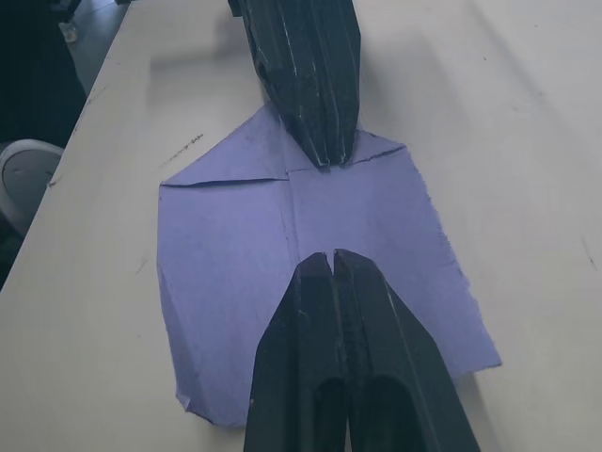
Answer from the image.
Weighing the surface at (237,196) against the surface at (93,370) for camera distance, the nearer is the surface at (93,370).
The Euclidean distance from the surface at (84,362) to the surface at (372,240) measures 8cm.
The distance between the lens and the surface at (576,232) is 11cm.
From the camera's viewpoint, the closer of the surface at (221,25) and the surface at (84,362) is the surface at (84,362).
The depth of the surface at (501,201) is 12cm.
